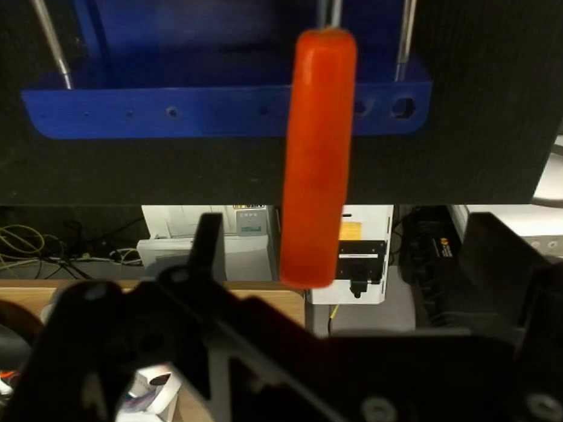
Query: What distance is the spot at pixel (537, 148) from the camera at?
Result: 28.9 centimeters
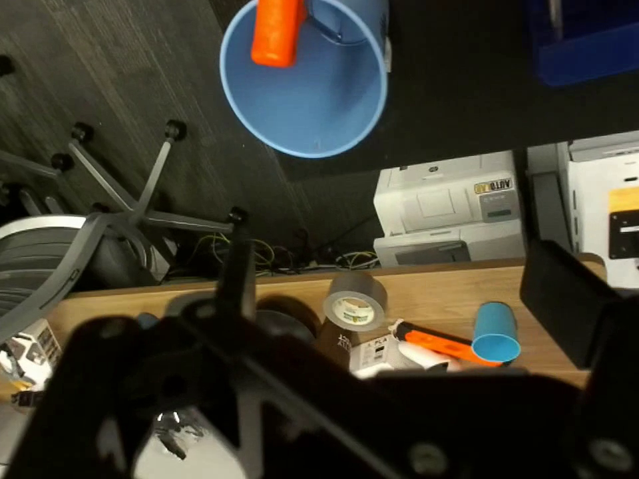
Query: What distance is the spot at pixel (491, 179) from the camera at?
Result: 126.5 centimeters
